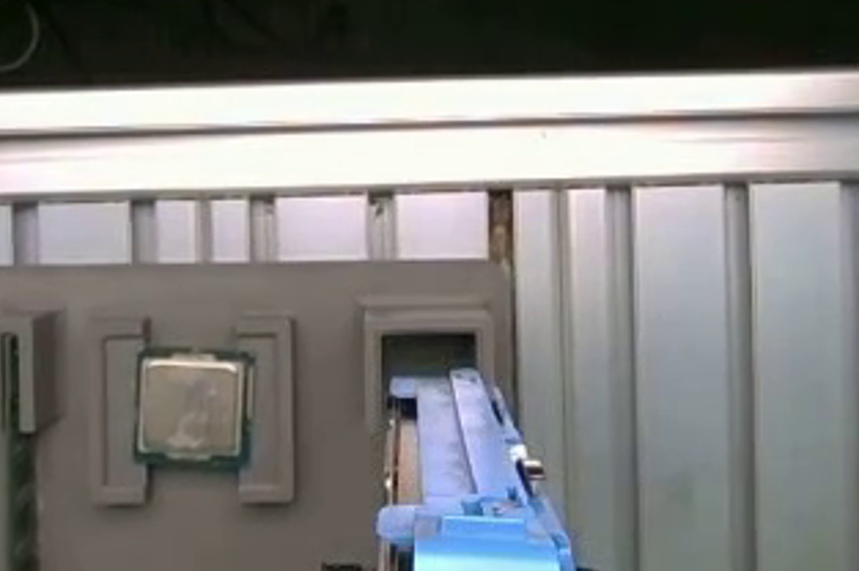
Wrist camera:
Out of the grey tray and the disk, closest to the camera is the disk.
The CPU is approximately four centimetres in width.
From where the picture was taken, the CPU is about thirty-four centimetres away.
